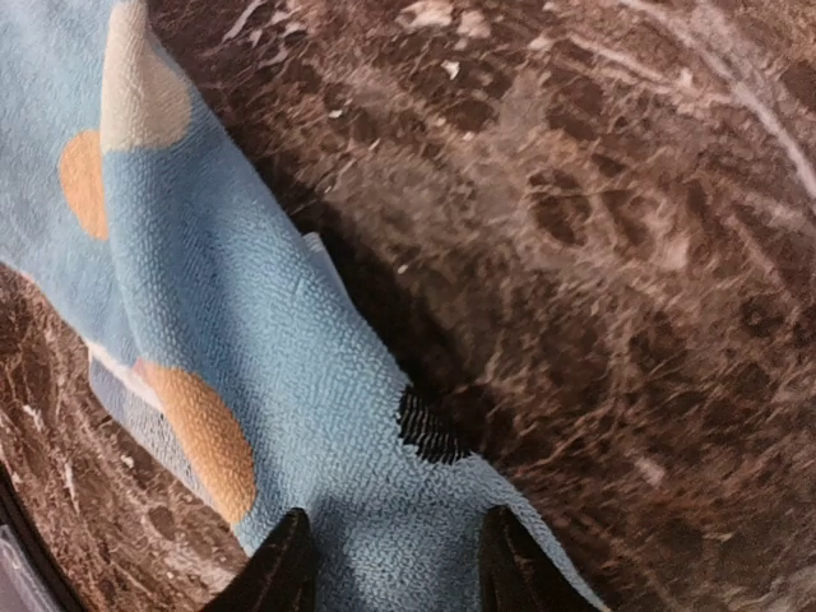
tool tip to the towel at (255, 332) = 2 inches
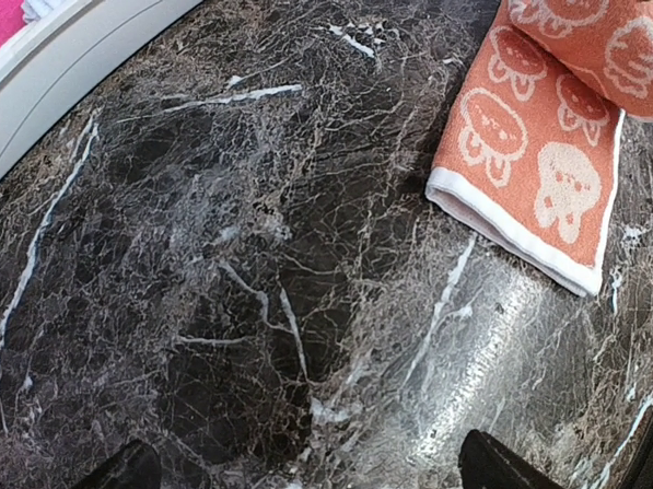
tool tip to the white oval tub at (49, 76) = 9 inches
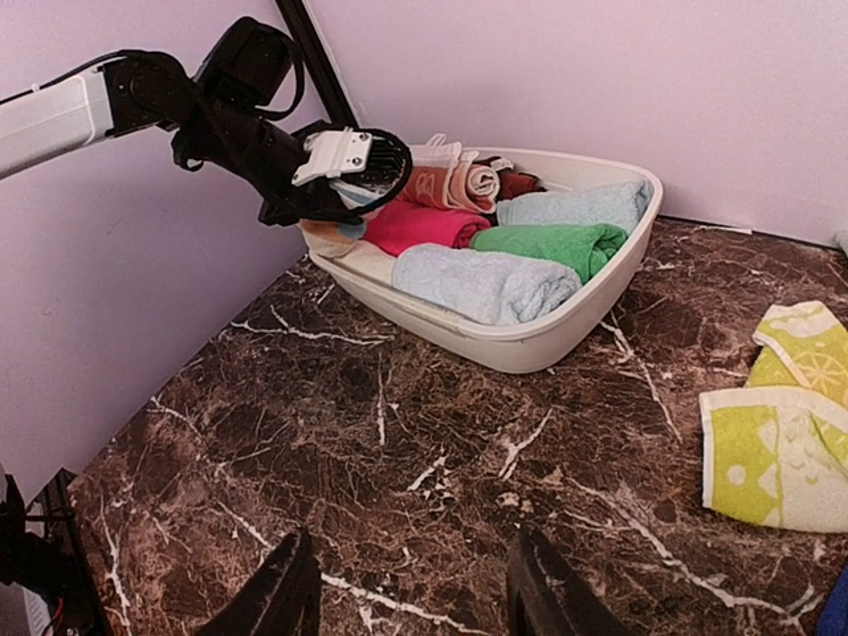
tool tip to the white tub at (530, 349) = 10 inches
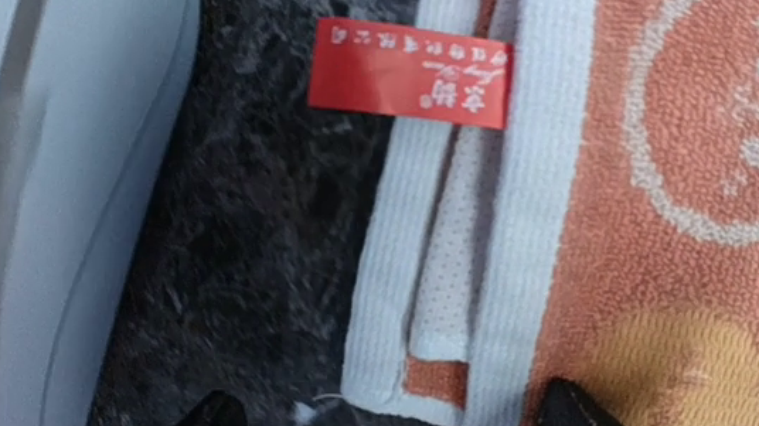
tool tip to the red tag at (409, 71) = 3 inches
